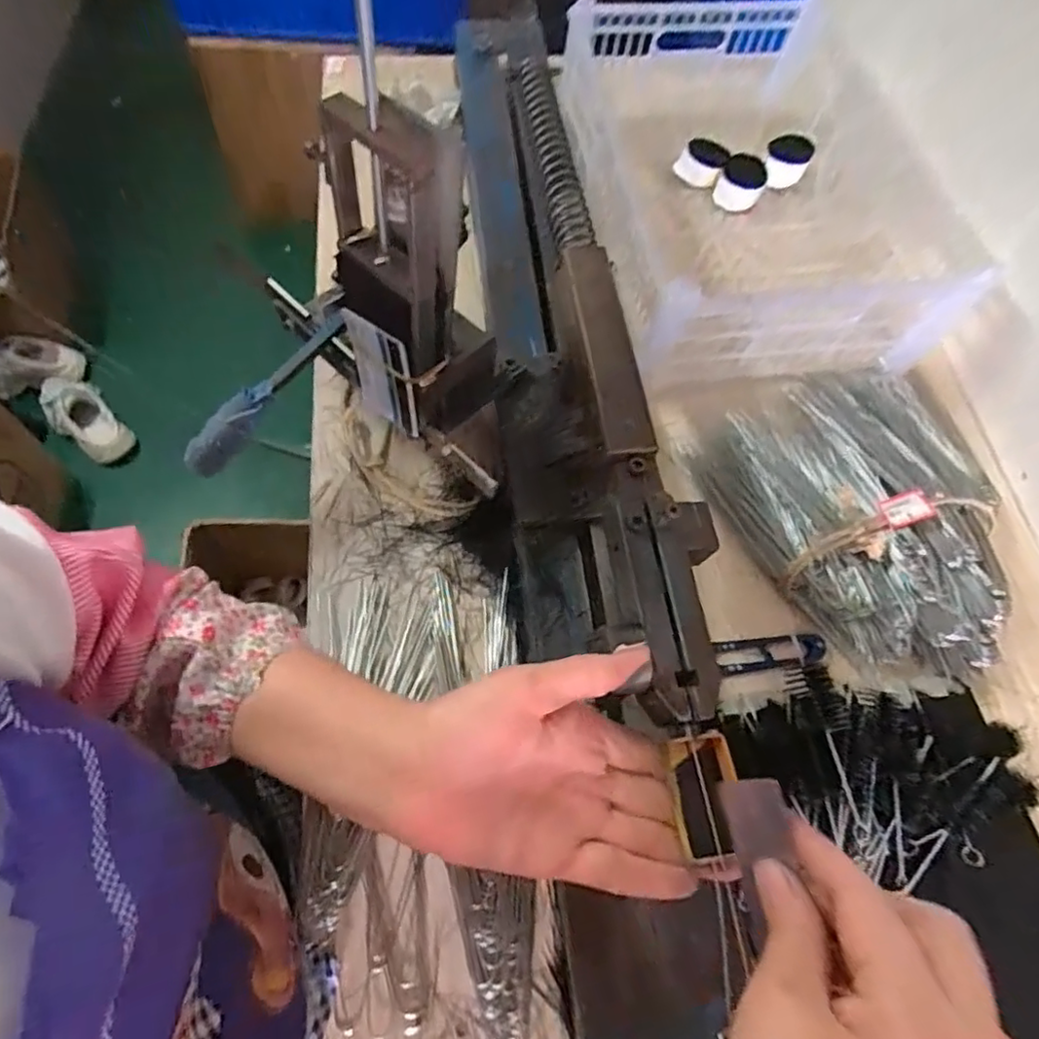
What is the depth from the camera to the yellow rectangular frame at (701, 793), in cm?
27.8
